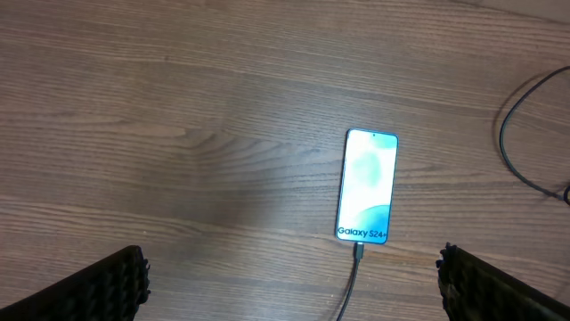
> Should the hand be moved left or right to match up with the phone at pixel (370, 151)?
right
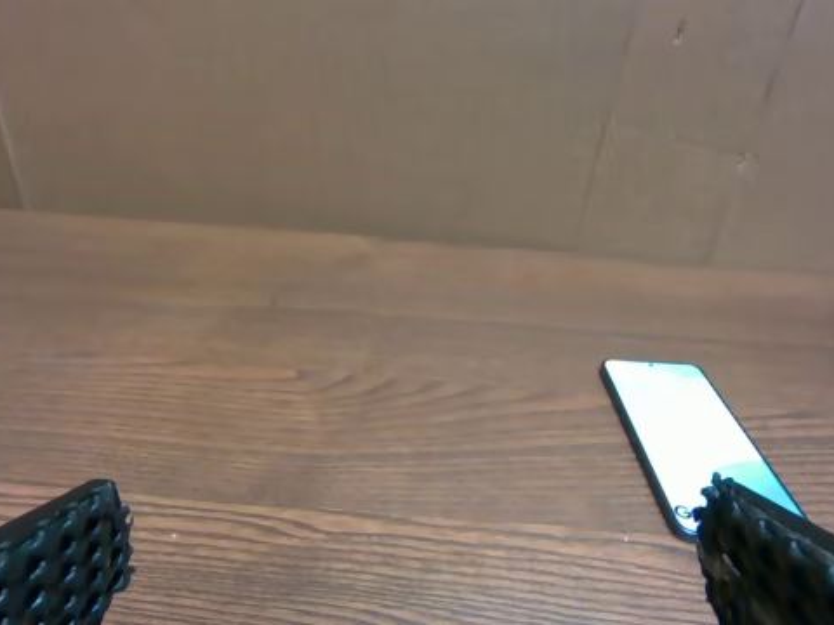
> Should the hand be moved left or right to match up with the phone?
right
